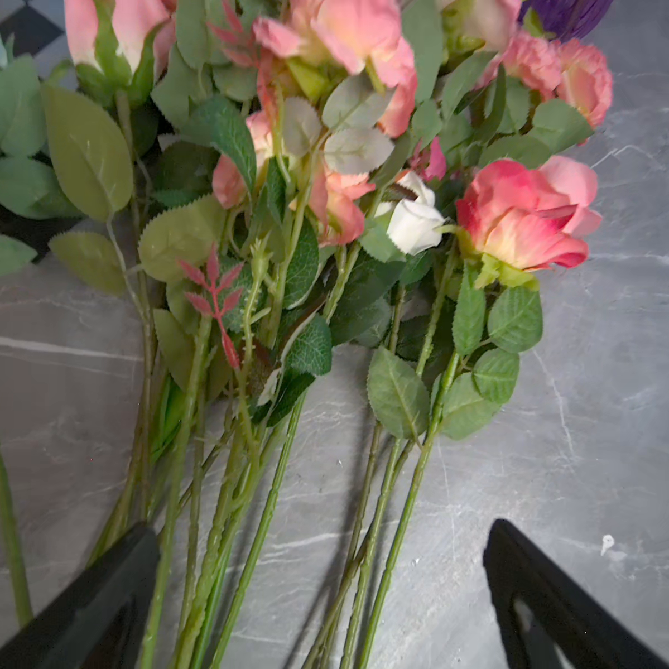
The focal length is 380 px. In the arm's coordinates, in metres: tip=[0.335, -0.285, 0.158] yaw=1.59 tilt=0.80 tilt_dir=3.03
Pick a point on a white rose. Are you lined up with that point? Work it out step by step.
White rose: pixel (414, 224)
Spot straight below the gripper: (293, 496)
Offset right in the picture: about 0.064 m
Offset up in the picture: about 0.139 m
Picture right, in the arm's axes = (cos(yaw), sin(yaw)) = (cos(1.59), sin(1.59)) = (-0.019, 1.000)
Picture up, in the arm's axes = (-sin(yaw), cos(yaw)) = (-1.000, -0.019)
Move = offset right * picture right + offset up * picture up = 0.064 * (-0.019, 1.000) + 0.139 * (-1.000, -0.019) = (-0.140, 0.061) m
Goal = tip + move = (0.335, -0.285) + (-0.140, 0.061) = (0.195, -0.224) m
Distance to move = sqrt((-0.140)^2 + 0.061^2) = 0.153 m
Lined up (within 0.02 m)? 0.153 >= 0.02, so no
